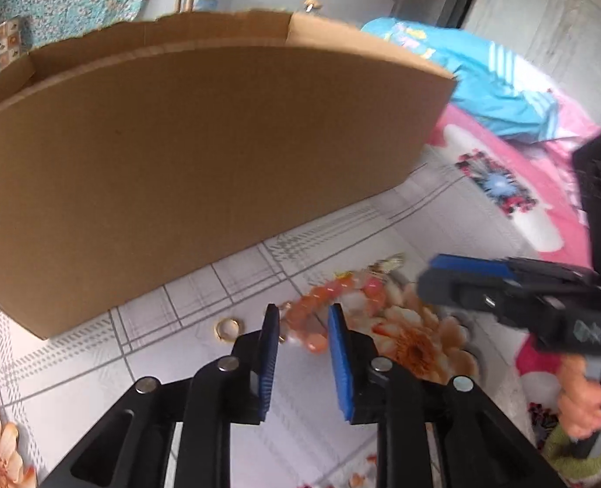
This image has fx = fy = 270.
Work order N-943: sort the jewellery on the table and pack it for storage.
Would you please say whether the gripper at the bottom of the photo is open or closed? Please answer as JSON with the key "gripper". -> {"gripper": "open"}
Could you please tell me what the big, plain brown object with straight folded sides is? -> It is a cardboard box.
Which is further off, the spot at pixel (205,463) or the cardboard box located at (195,165)? Format: JSON -> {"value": "cardboard box located at (195,165)"}
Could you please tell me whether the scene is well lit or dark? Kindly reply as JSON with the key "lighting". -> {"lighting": "well lit"}
Check the photo: how much farther is the spot at pixel (300,401) than the spot at pixel (306,71) (centimeters)? Format: JSON -> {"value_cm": 3.2}
Estimate how far from the lens the spot at pixel (501,266) is. Answer in centimeters. Format: JSON -> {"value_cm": 12.7}
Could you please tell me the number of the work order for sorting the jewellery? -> The work order number is N-943.
What's the camera's distance to the spot at pixel (459,61) (centimeters)? Format: JSON -> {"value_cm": 44.2}
